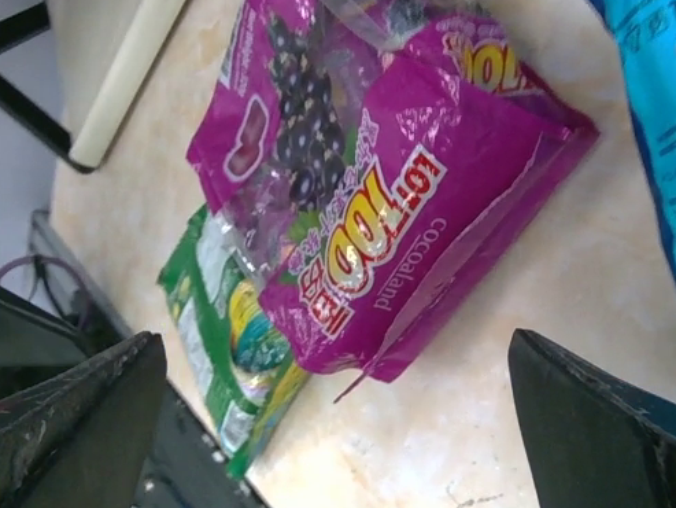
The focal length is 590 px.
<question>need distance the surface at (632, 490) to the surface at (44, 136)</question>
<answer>58.2 cm</answer>
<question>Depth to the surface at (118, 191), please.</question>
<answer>53.5 cm</answer>
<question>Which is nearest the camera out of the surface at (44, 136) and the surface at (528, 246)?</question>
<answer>the surface at (528, 246)</answer>
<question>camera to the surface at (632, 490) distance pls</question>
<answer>8.4 cm</answer>
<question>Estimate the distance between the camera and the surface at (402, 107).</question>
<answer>18.0 cm</answer>
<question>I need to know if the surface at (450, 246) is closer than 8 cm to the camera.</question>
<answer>nope</answer>
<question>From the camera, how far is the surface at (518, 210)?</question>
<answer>18.9 cm</answer>
